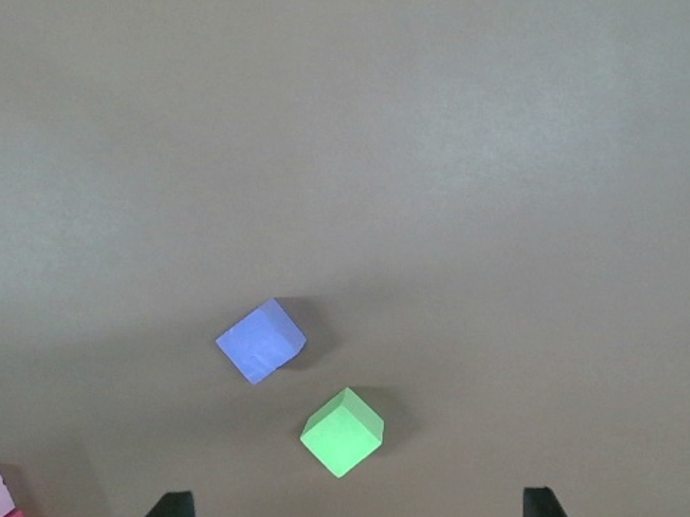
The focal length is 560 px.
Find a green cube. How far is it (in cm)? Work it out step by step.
Location: (341, 431)
Edges: (317, 459), (369, 407)
Span in the image = sqrt((369 - 317)^2 + (459 - 407)^2) = 74 px
Real span: about 7.5 cm
Depth = focal length * real span / span in the image = 560 * 7.5 / 74 = 56.8 cm
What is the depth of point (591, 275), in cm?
59.0
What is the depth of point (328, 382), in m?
0.619
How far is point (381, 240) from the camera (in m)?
0.591
